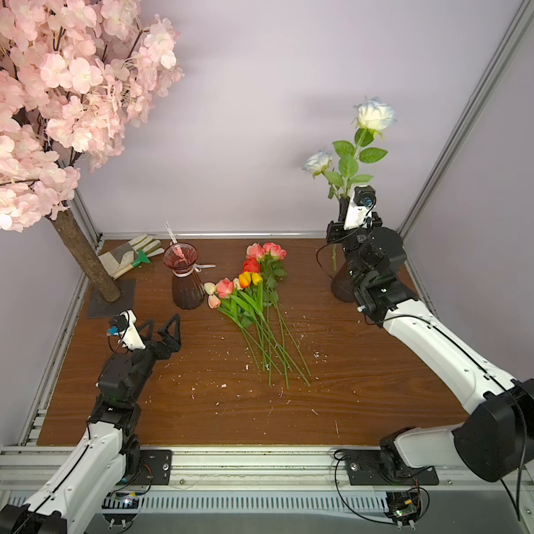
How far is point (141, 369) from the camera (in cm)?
70.2
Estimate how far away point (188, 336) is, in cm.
96.8
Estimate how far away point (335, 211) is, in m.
0.874
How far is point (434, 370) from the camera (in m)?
0.494
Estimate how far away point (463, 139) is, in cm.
92.6
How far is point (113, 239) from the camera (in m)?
1.244
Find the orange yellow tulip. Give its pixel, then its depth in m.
(247, 279), 1.051 m
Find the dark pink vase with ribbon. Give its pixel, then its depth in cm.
(188, 291), 96.5 cm
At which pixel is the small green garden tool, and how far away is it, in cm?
(142, 257), 112.8 cm
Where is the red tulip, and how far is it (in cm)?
(252, 264), 108.2 cm
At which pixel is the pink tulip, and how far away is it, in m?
(225, 287), 1.030 m
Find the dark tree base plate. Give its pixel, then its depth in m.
(98, 308), 1.044 m
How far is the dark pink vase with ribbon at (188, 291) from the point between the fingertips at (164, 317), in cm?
16.8
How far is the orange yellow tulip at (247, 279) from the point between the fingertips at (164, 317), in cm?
33.8
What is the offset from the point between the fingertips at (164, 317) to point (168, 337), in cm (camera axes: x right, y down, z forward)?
2.7, 2.9, -9.1
